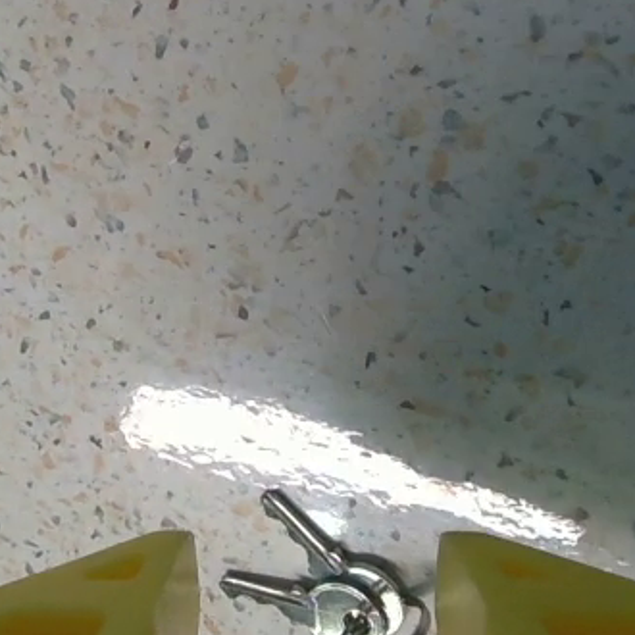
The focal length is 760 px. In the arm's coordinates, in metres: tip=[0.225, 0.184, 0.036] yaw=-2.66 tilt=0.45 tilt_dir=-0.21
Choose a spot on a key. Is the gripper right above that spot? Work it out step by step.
Key: pixel (306, 593)
Spot straight below the gripper: (378, 476)
Gap right in the image ~ -0.013 m
Gap up in the image ~ -0.023 m
Image right, in the arm's axes = (cos(yaw), sin(yaw)) = (cos(-2.66), sin(-2.66)) = (-0.886, -0.463)
Image up, in the arm's axes = (-sin(yaw), cos(yaw)) = (0.463, -0.886)
Move = gap right * image right + gap up * image up = -0.013 * (-0.886, -0.463) + (-0.023) * (0.463, -0.886) = (0.001, 0.026) m
Goal = tip + move = (0.225, 0.184) + (0.001, 0.026) = (0.226, 0.210) m
Length of the move = sqrt(0.001**2 + 0.026**2) = 0.026 m
Lined up (within 0.02 m)? 0.026 >= 0.02, so no
